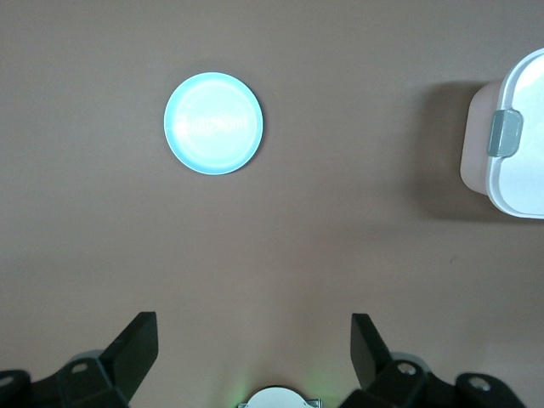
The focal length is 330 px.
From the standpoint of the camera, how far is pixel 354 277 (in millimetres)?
677

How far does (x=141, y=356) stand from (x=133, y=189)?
0.579m

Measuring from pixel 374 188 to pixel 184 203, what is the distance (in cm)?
37.5

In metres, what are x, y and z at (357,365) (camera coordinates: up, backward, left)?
(-0.066, -0.137, -0.034)

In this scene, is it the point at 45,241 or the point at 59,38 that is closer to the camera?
the point at 59,38

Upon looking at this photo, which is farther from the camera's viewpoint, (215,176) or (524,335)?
(524,335)

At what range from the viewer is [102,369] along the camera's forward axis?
4.13 inches

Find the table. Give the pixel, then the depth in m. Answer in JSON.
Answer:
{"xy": [255, 348], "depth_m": 0.715}

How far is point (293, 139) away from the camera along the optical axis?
0.628 meters

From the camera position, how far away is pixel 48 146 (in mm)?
646

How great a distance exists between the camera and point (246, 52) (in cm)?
60.1

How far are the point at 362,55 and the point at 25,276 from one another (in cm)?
82.2

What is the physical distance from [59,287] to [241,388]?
45.4cm

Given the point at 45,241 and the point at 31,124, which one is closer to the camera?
the point at 31,124

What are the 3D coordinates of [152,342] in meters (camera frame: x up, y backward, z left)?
(-0.061, -0.148, 0.055)

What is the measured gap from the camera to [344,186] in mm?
642

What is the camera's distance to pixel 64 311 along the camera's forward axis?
2.344 feet

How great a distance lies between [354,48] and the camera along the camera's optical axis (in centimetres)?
59.3
